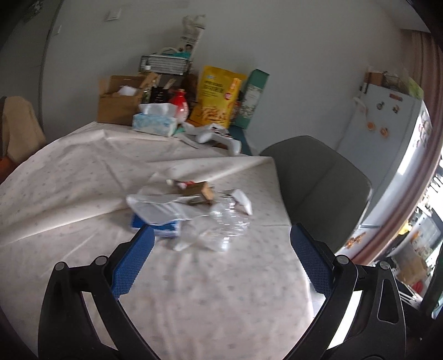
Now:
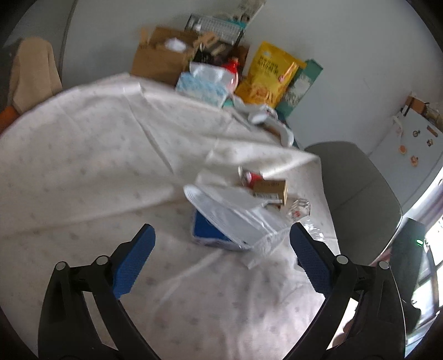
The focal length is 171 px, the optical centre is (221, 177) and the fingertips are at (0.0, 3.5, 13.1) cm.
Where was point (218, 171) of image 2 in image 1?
[157, 185]
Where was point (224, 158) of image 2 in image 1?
[165, 175]
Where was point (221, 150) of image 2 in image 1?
[163, 170]
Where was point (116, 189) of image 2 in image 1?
[85, 204]
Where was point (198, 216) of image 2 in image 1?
[135, 214]
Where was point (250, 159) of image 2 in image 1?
[189, 172]
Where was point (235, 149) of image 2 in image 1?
[174, 167]
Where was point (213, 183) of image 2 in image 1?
[151, 194]
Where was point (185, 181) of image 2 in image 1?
[130, 194]
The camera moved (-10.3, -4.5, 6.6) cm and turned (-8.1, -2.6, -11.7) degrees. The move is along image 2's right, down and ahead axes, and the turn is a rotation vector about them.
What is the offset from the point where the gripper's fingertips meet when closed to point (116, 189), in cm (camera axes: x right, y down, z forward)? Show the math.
Same point in image 1: (85, 204)
Lens distortion: significant, but it mostly cancels in the depth
Without the rotation = (85, 204) rotated by (8.1, 2.6, 11.7) degrees = (97, 153)
Shift in y = 153 - 189 = -36 px
Pixels from centre = 153 - 177 = -24 px
Depth = (focal length * move down - pixels from centre * move ahead) / shift = (171 * (-4.5) - (-24) * 6.6) / (-36) = (-769.5 - (-158.4)) / (-36) = -611.1 / (-36) = 17.0 cm
Right of the camera ≈ -12.1 cm
Down from the camera ≈ 1.4 cm
Offset = (right, down, depth) - fingertips = (-12.1, 1.4, 17.0) - (0.0, 3.5, 13.1) = (-12.1, -2.1, 3.9) cm
Between the fingers? no
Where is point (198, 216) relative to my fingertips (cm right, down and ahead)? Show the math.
Same point in image 1: (135, 214)
Lens distortion: too large to triangulate
Estimated depth ≈ 17.6 cm
Right of the camera = (x - centre x) * depth / focal length = (198 - 221) * 17.6 / 171 = -2.4 cm
Down from the camera = (y - centre y) * depth / focal length = (216 - 177) * 17.6 / 171 = 4.0 cm
Offset = (right, down, depth) - fingertips = (-2.4, 4.0, 17.6) - (0.0, 3.5, 13.1) = (-2.4, 0.5, 4.5) cm
Between the fingers? no
